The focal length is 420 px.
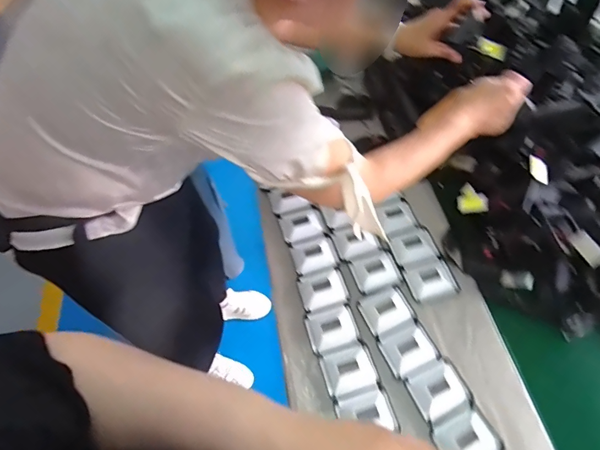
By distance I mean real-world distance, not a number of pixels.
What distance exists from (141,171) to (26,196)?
15.3 centimetres

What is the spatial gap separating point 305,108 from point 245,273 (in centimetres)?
123.2

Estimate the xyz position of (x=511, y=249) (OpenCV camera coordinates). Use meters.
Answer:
(0.363, 0.042, 0.713)

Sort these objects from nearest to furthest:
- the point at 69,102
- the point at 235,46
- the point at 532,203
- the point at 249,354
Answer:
the point at 235,46, the point at 69,102, the point at 532,203, the point at 249,354

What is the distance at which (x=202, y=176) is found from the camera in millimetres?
1311

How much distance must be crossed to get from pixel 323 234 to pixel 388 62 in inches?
14.11

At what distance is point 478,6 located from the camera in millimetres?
694

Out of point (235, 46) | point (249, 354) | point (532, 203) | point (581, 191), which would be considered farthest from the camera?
point (249, 354)

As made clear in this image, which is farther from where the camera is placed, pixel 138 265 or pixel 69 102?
pixel 138 265

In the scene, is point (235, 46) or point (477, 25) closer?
point (235, 46)

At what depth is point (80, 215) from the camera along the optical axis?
571mm

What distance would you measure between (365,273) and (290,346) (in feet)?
0.579

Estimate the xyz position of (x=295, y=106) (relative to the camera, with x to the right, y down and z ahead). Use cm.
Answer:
(-0.5, -12.5, 44.2)

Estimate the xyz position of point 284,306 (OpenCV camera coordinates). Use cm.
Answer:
(-2.7, 13.9, 71.3)

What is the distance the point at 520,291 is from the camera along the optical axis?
69.9 cm

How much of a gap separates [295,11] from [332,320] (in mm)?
444

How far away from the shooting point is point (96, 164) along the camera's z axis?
0.504 meters

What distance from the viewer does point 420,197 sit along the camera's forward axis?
805 millimetres

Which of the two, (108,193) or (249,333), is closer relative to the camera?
(108,193)

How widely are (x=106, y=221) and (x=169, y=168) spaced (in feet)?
0.427

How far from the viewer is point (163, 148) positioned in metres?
0.529

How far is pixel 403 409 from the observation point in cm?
59.5

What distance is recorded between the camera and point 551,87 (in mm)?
816
